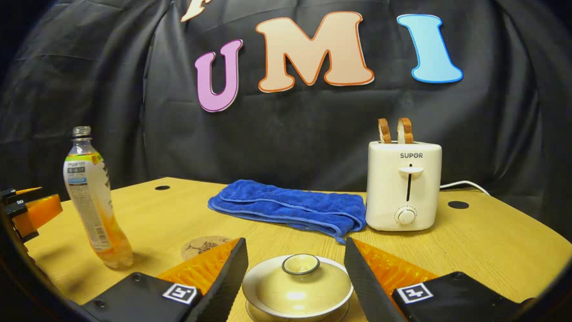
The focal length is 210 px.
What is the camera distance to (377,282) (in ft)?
0.261

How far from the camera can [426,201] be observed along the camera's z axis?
285mm

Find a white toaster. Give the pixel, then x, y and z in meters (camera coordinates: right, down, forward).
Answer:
[404, 184], at (0.193, 0.046, 0.298)

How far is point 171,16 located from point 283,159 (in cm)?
119.2

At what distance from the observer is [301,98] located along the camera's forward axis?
0.633m

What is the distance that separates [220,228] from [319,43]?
0.667 metres

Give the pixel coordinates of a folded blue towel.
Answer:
(290, 208)

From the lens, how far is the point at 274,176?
0.714 metres

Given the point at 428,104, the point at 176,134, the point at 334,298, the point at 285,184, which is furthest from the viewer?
the point at 176,134

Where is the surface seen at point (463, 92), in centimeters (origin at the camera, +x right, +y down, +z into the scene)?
(51.9, -22.4, 40.9)

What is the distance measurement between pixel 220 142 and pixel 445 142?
2.521 feet

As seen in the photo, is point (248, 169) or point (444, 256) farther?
point (248, 169)

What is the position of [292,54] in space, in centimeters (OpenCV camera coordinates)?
(1.7, -40.6, 60.8)

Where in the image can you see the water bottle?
[95,203]

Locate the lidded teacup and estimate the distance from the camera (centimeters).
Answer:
(297, 290), 12.1 centimeters

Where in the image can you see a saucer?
[296, 321]

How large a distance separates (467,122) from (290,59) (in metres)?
0.605

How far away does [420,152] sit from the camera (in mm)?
278

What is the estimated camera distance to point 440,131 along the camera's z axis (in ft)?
1.530

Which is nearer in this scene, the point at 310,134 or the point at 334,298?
the point at 334,298

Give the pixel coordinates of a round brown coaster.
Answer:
[205, 248]

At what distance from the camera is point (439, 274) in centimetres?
17.4

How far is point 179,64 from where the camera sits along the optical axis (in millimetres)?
785
